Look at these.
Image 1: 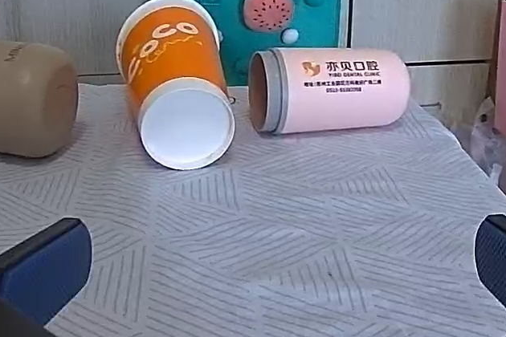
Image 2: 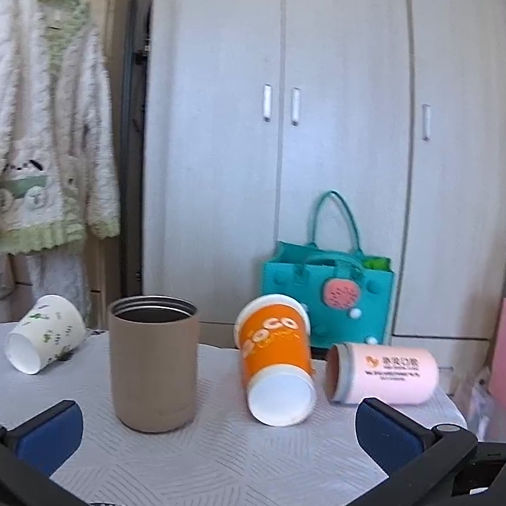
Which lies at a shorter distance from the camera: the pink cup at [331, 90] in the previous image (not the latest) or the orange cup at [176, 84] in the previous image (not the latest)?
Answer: the orange cup
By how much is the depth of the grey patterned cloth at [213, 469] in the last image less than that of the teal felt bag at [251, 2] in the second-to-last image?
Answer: 61 centimeters
